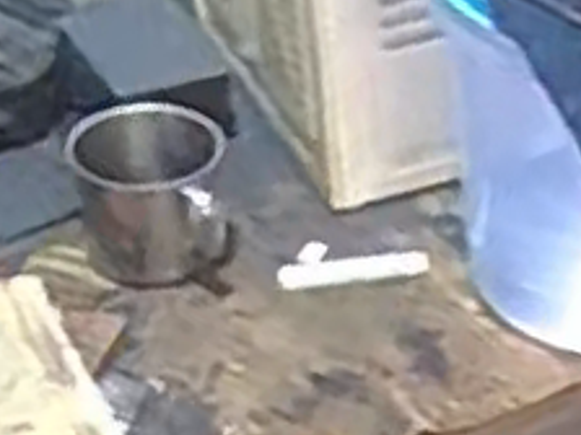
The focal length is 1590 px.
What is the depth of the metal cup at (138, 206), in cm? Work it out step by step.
Opposite edges: (148, 102), (148, 288)
Actual size ≈ 10.2 cm
Size in the image = 288 − 102 = 186 px
Depth = focal length × actual size ÷ size in the image = 1590 × 10.2 ÷ 186 = 87.2 cm
